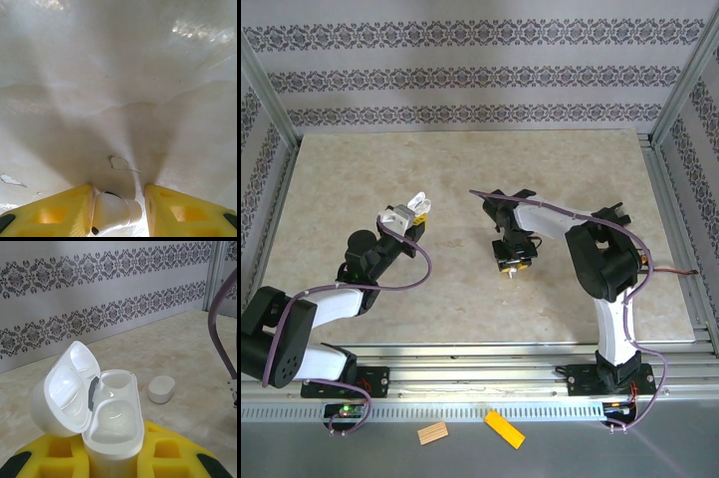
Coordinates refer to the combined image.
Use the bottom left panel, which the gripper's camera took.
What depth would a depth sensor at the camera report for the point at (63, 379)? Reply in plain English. The point at (63, 379) lies at roughly 0.073 m from the camera.
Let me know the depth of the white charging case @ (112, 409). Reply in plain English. The white charging case @ (112, 409) is at a depth of 0.078 m.
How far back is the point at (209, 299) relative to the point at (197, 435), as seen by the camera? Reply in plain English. Relative to the camera, the point at (209, 299) is deeper than the point at (197, 435) by 0.516 m.
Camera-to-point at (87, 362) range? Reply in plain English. From the look of it, the point at (87, 362) is 0.098 m from the camera.
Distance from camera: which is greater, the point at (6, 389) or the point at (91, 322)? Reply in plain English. Given the point at (6, 389) and the point at (91, 322), the farther one from the lens is the point at (91, 322).
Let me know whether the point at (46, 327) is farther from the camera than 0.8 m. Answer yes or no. no
